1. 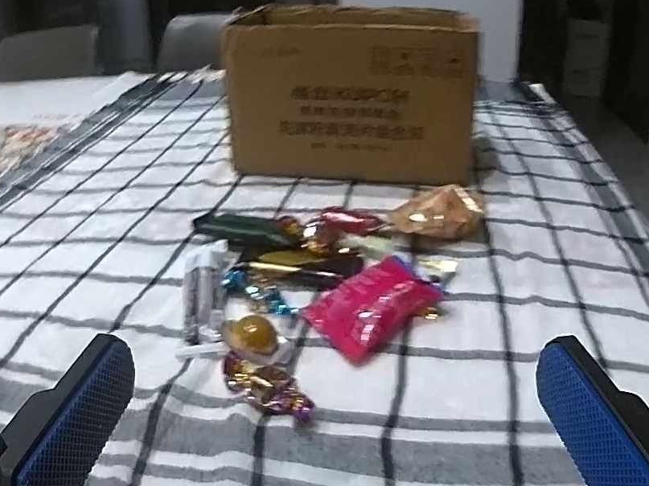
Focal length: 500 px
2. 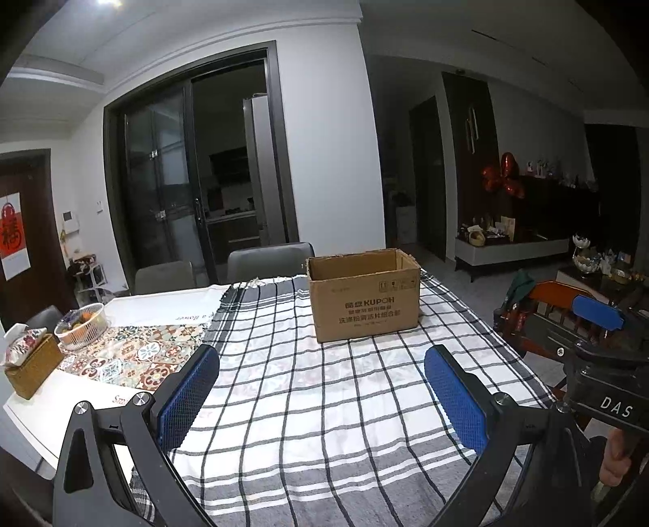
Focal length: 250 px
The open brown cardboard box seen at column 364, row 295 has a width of 22.8 cm.
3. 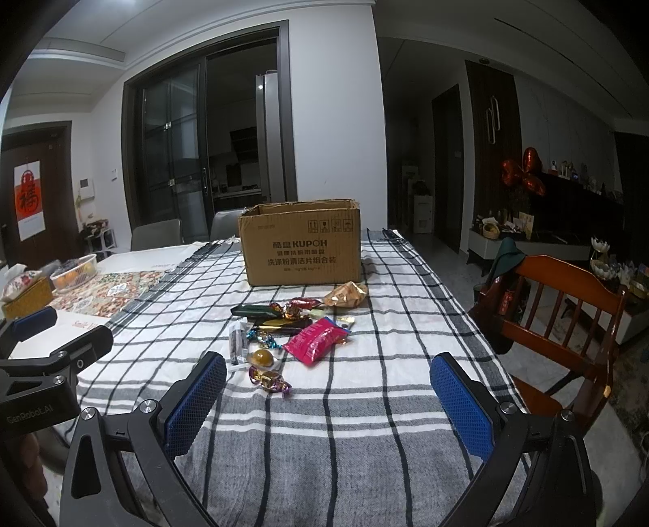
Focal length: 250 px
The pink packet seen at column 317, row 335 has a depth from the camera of 31.1 cm.
